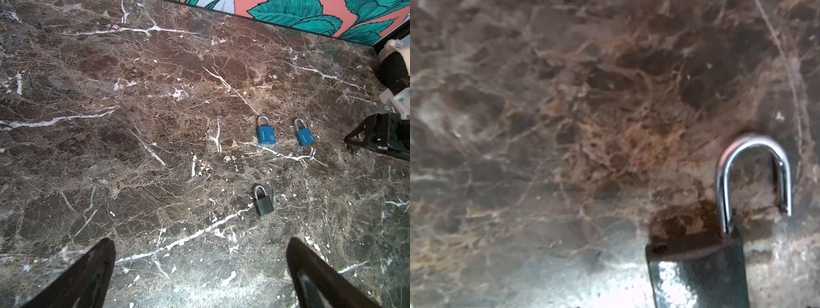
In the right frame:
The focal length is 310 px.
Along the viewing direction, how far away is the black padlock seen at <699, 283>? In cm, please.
9.8
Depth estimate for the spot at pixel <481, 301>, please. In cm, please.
12.4
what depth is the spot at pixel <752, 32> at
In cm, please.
8.6
